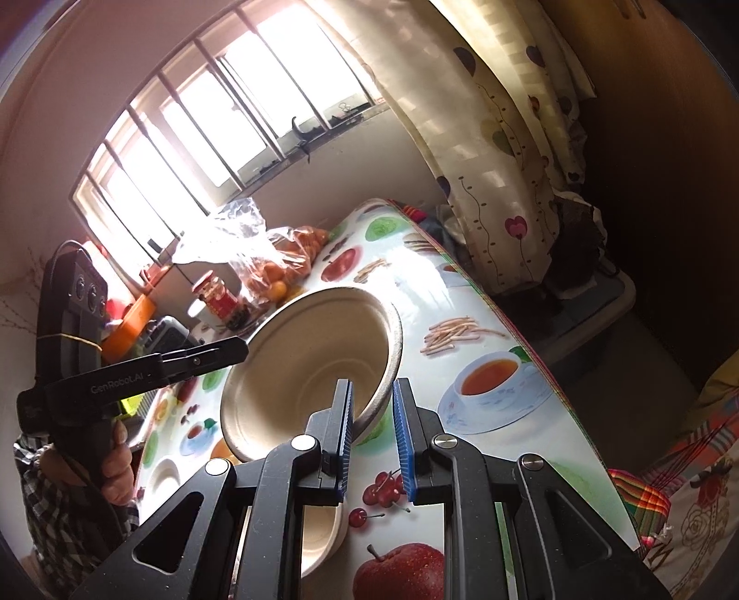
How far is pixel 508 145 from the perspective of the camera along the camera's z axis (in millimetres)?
358

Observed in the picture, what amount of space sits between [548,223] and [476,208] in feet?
0.50

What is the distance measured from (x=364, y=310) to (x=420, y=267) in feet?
0.69

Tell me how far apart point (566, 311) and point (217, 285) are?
2.549 feet

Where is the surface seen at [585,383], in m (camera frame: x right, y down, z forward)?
(0.569, 0.182, 0.570)

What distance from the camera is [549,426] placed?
16.0cm

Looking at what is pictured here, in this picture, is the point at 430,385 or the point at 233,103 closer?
the point at 430,385

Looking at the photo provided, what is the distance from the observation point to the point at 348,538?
0.18m

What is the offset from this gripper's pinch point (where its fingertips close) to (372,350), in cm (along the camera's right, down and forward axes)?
(0.1, -1.4, 4.8)

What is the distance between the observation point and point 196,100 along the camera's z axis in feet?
1.75

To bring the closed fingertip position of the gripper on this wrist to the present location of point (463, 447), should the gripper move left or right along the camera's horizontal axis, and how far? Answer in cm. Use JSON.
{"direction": "right", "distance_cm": 2.7}

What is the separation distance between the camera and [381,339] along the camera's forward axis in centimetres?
16.7

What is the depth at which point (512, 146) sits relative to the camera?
0.38m

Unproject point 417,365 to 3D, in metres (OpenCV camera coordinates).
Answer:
(0.046, 0.049, 0.266)

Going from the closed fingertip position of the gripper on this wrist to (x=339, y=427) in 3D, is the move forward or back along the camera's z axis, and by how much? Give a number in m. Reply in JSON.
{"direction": "back", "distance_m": 0.042}

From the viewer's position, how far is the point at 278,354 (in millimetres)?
204

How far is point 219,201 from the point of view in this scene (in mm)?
737

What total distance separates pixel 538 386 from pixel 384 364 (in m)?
0.13

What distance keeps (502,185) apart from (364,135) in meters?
0.41

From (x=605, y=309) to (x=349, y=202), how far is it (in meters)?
0.70

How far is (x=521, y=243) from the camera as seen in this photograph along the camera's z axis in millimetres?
439

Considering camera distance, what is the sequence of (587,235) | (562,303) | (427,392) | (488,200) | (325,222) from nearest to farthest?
(427,392), (488,200), (587,235), (562,303), (325,222)

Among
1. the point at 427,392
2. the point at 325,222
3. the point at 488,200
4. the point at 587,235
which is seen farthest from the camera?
the point at 325,222

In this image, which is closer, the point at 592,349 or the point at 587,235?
the point at 587,235

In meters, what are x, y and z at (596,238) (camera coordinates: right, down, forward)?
(0.510, -0.168, 0.467)

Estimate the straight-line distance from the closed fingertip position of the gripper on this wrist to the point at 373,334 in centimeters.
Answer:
5.0
